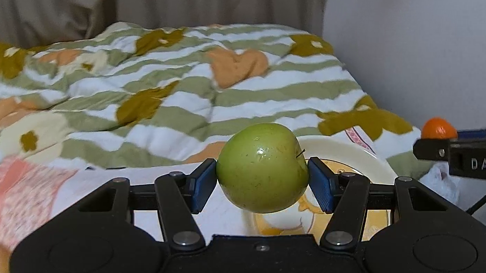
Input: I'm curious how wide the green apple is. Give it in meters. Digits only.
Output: 0.048
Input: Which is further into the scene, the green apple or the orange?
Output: orange
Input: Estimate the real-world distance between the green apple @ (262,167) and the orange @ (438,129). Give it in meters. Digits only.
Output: 0.161
